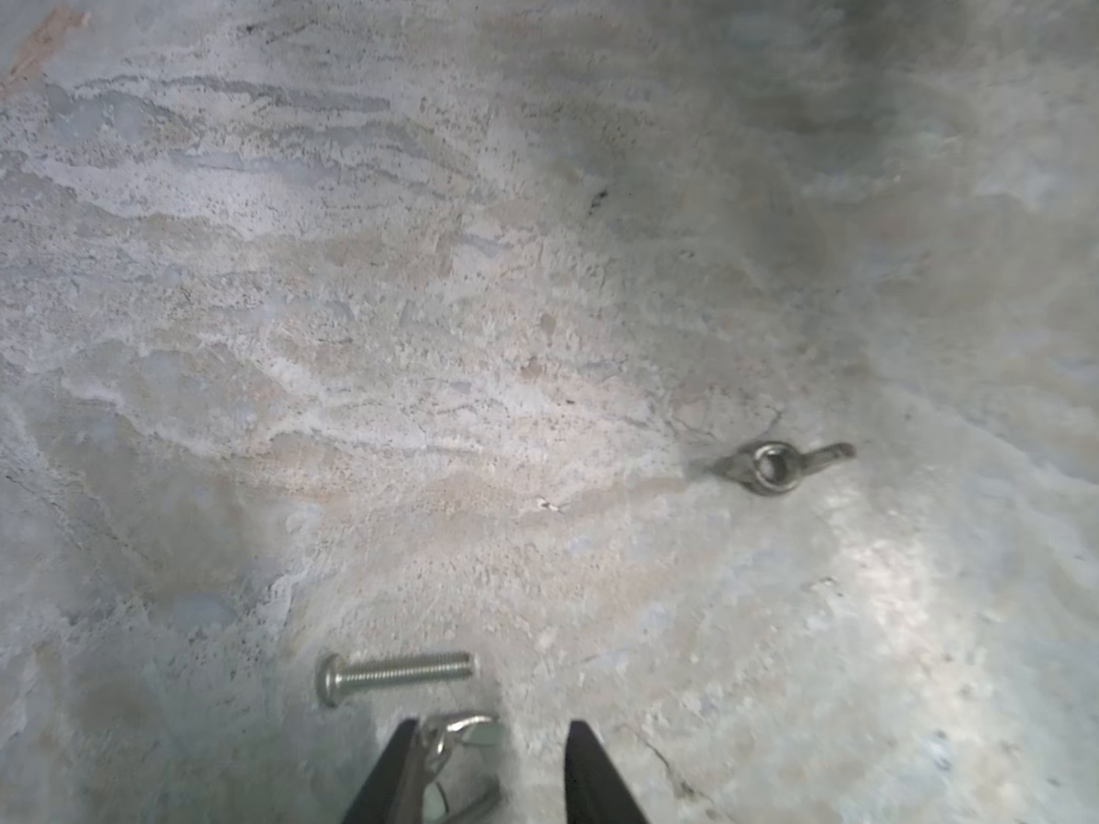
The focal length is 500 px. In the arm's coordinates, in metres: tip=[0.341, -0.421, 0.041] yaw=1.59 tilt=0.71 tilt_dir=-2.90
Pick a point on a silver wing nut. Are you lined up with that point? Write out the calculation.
Silver wing nut: pixel (467, 724)
Going straight down, the gripper lands at: (520, 694)
Offset right in the picture ~ -0.013 m
Offset up in the picture ~ -0.007 m
Picture right, in the arm's axes = (cos(yaw), sin(yaw)) = (cos(1.59), sin(1.59)) = (-0.019, 1.000)
Picture up, in the arm's axes = (-sin(yaw), cos(yaw)) = (-1.000, -0.019)
Move = offset right * picture right + offset up * picture up = -0.013 * (-0.019, 1.000) + (-0.007) * (-1.000, -0.019) = (0.007, -0.013) m
New position = tip + move = (0.341, -0.421) + (0.007, -0.013) = (0.348, -0.434) m
Distance to move = sqrt(0.007**2 + (-0.013)**2) = 0.015 m
Lined up (within 0.02 m)? 0.015 < 0.02, so yes
